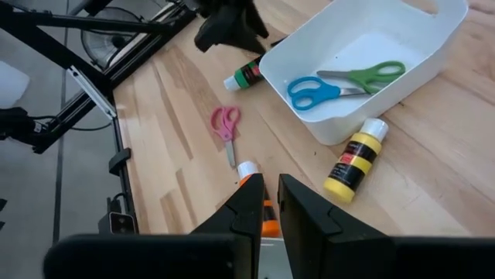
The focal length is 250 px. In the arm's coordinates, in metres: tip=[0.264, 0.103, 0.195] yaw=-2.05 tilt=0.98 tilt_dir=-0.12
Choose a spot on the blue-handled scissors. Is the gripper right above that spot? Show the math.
Blue-handled scissors: pixel (327, 92)
Where the gripper would land: (349, 245)
Offset right in the image: about 0.011 m (measured in the arm's xy plane; from this camera angle, the point appears left of the landing spot)
Offset up in the image: about 0.196 m
Image right, in the arm's axes = (cos(yaw), sin(yaw)) = (cos(-2.05), sin(-2.05)) = (-0.461, -0.887)
Image up, in the arm's axes = (-sin(yaw), cos(yaw)) = (0.887, -0.461)
Move = offset right * image right + offset up * image up = 0.011 * (-0.461, -0.887) + 0.196 * (0.887, -0.461) = (0.169, -0.100) m
New position = tip + move = (0.264, 0.103) + (0.169, -0.100) = (0.433, 0.003) m
Length of the move = sqrt(0.169^2 + (-0.100)^2) = 0.196 m
Lined up (within 0.02 m)? 0.196 >= 0.02, so no
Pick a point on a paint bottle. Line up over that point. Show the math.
Paint bottle: pixel (363, 148)
Where the gripper would land: (349, 245)
Offset right in the image: about 0.038 m
Offset up in the image: about 0.093 m
Image right, in the arm's axes = (cos(yaw), sin(yaw)) = (cos(-2.05), sin(-2.05)) = (-0.461, -0.887)
Image up, in the arm's axes = (-sin(yaw), cos(yaw)) = (0.887, -0.461)
Move = offset right * image right + offset up * image up = 0.038 * (-0.461, -0.887) + 0.093 * (0.887, -0.461) = (0.065, -0.077) m
New position = tip + move = (0.264, 0.103) + (0.065, -0.077) = (0.329, 0.026) m
Length of the move = sqrt(0.065^2 + (-0.077)^2) = 0.101 m
Lined up already (within 0.02 m)? 0.101 >= 0.02, so no
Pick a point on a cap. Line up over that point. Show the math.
Cap: pixel (375, 127)
Where the gripper would land: (349, 245)
Offset right in the image: about 0.055 m
Offset up in the image: about 0.117 m
Image right, in the arm's axes = (cos(yaw), sin(yaw)) = (cos(-2.05), sin(-2.05)) = (-0.461, -0.887)
Image up, in the arm's axes = (-sin(yaw), cos(yaw)) = (0.887, -0.461)
Move = offset right * image right + offset up * image up = 0.055 * (-0.461, -0.887) + 0.117 * (0.887, -0.461) = (0.078, -0.103) m
New position = tip + move = (0.264, 0.103) + (0.078, -0.103) = (0.342, 0.000) m
Length of the move = sqrt(0.078^2 + (-0.103)^2) = 0.129 m
Lined up already (within 0.02 m)? 0.129 >= 0.02, so no
